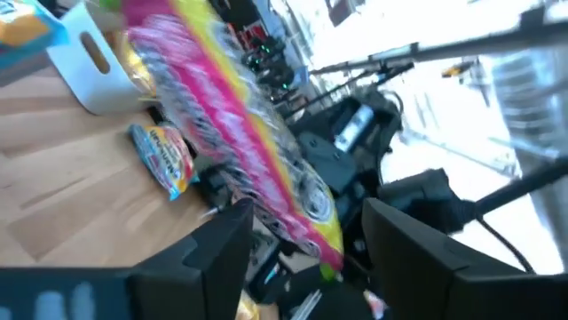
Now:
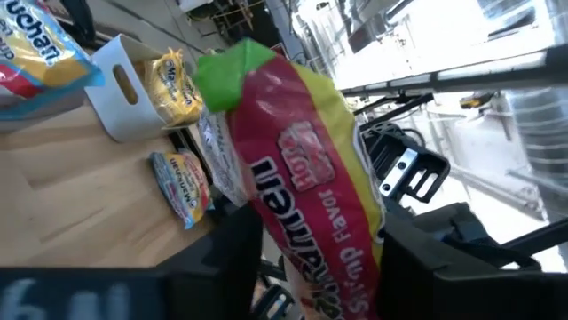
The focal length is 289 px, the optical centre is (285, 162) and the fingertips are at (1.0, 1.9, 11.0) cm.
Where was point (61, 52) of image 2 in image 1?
[20, 8]
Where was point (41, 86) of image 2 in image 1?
[0, 45]
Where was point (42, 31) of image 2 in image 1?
out of view
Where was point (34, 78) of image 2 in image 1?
out of view
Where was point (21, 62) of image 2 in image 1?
out of view
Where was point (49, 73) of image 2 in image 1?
[8, 30]
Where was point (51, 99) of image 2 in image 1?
[13, 60]
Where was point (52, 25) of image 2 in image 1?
out of view
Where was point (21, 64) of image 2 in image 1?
out of view
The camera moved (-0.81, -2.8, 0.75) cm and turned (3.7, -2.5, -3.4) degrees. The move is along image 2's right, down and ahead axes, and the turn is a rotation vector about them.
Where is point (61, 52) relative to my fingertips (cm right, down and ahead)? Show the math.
Match in image 1: (20, 8)
Lens distortion: small
Without the rotation = (20, 8) rotated by (-3.7, 2.5, 3.4) degrees = (58, 22)
Disparity in y = 22 - 52 = -30 px
Pixels from centre = 22 - 162 = -140 px
Depth = (focal length * move down - pixels from centre * move ahead) / disparity = (289 * (-2.8) - (-140) * 0.75) / (-30) = (-809.2 - (-105)) / (-30) = -704.2 / (-30) = 23.5 cm
Right of the camera: about -18.5 cm
Down from the camera: about -9.0 cm
Offset = (right, down, depth) - fingertips = (-18.5, -9.0, 23.5) - (1.0, 1.9, 11.0) = (-19.5, -10.9, 12.5) cm
Would closing now pinch that exact spot? no
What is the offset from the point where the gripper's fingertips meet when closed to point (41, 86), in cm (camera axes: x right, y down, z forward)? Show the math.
Match in image 1: (0, 45)
Lens distortion: small
Without the rotation = (0, 45) rotated by (-3.7, 2.5, 3.4) degrees = (37, 55)
Disparity in y = 55 - 86 = -31 px
Pixels from centre = 55 - 162 = -107 px
Depth = (focal length * move down - pixels from centre * move ahead) / disparity = (289 * (-2.8) - (-107) * 0.75) / (-31) = (-809.2 - (-80.25)) / (-31) = -728.95 / (-31) = 23.5 cm
Right of the camera: about -20.2 cm
Down from the camera: about -6.3 cm
Offset = (right, down, depth) - fingertips = (-20.2, -6.3, 23.5) - (1.0, 1.9, 11.0) = (-21.2, -8.2, 12.5) cm
Would closing now pinch that exact spot? no
